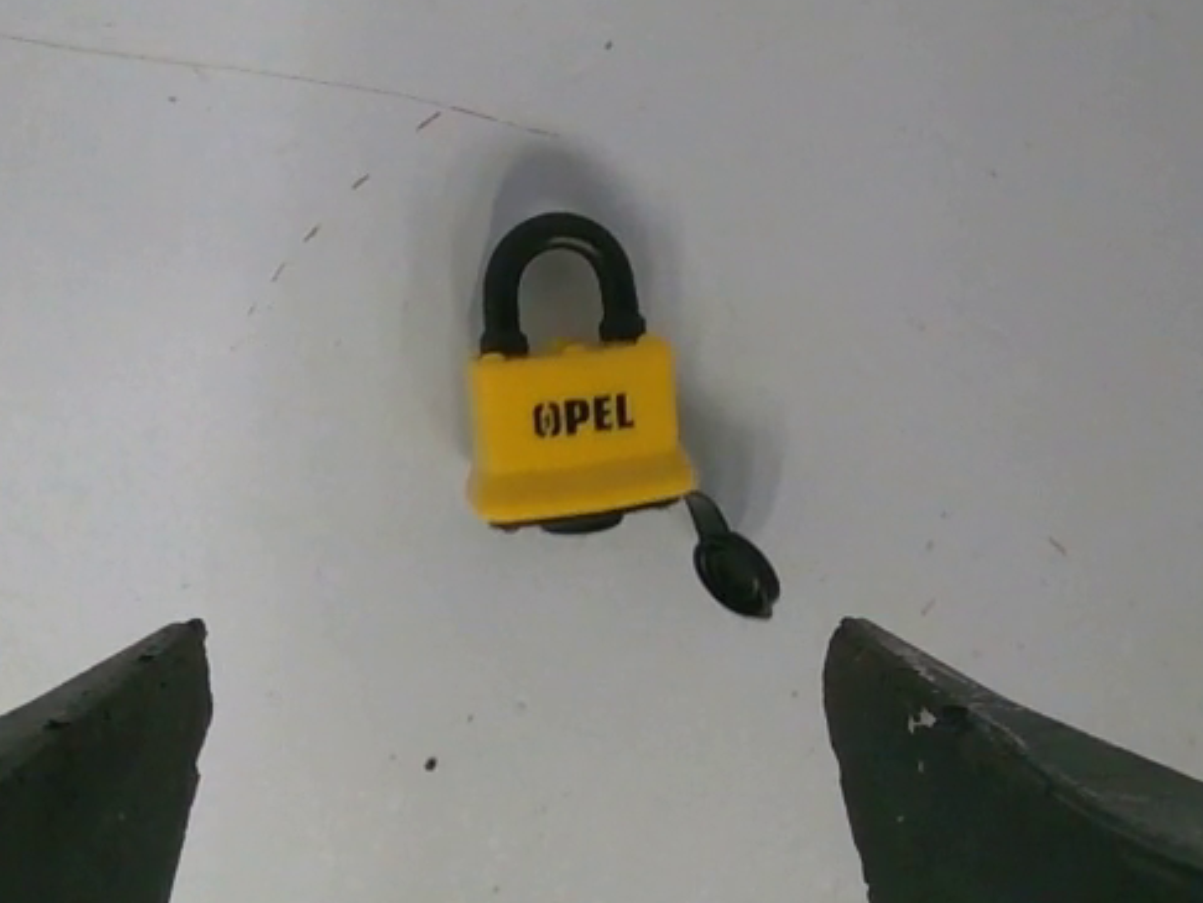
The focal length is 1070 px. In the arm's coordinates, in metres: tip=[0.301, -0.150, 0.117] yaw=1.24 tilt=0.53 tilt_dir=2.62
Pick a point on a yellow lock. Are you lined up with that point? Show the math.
Yellow lock: at (580, 453)
Where the gripper would land: (474, 471)
Offset right in the image ~ 0.022 m
Offset up in the image ~ 0.004 m
Image right, in the arm's axes = (cos(yaw), sin(yaw)) = (cos(1.24), sin(1.24)) = (0.325, 0.946)
Image up, in the arm's axes = (-sin(yaw), cos(yaw)) = (-0.946, 0.325)
Move = offset right * image right + offset up * image up = 0.022 * (0.325, 0.946) + 0.004 * (-0.946, 0.325) = (0.003, 0.022) m
New position = tip + move = (0.301, -0.150) + (0.003, 0.022) = (0.304, -0.128) m
Length of the move = sqrt(0.003**2 + 0.022**2) = 0.022 m
Lined up (within 0.02 m)? 0.022 >= 0.02, so no
